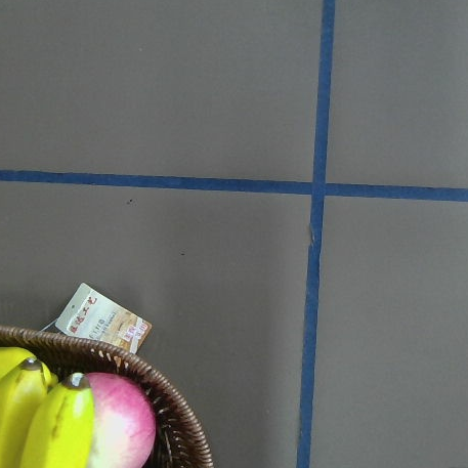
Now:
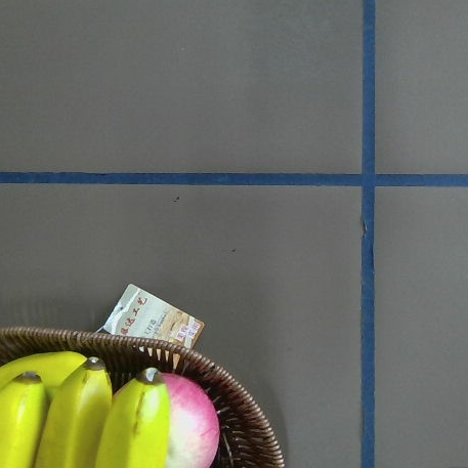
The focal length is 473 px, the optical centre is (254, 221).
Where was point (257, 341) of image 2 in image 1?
[202, 344]
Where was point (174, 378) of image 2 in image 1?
[112, 379]
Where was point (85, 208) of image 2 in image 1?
[42, 206]
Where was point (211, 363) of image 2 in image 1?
[148, 366]
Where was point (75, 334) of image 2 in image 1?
[21, 332]
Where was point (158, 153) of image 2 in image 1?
[113, 154]
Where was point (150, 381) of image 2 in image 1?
[75, 386]
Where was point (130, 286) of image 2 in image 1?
[82, 285]
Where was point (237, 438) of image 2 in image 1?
[177, 438]
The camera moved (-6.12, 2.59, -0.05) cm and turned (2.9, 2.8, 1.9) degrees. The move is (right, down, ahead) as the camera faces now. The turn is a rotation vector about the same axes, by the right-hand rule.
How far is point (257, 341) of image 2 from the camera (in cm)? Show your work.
Match in image 1: (202, 344)
Lens distortion: small
With the camera's turn undone = (202, 344) rotated by (-2.9, -2.8, -1.9) degrees = (182, 373)
Disparity in x = 182 - 257 = -75 px
Pixels from centre = 182 - 254 = -72 px
Depth = (focal length * move right - pixels from centre * move ahead) / disparity = (473 * (-6.12) - (-72) * (-0.05)) / (-75) = (-2894.76 - 3.6) / (-75) = -2898.36 / (-75) = 38.6 cm
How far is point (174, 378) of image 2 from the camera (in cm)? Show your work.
Match in image 1: (112, 379)
Lens distortion: small
With the camera's turn undone = (112, 379) rotated by (-2.9, -2.8, -1.9) degrees = (89, 414)
Disparity in x = 89 - 174 = -85 px
Pixels from centre = 89 - 254 = -165 px
Depth = (focal length * move right - pixels from centre * move ahead) / disparity = (473 * (-6.12) - (-165) * (-0.05)) / (-85) = (-2894.76 - 8.25) / (-85) = -2903.01 / (-85) = 34.2 cm
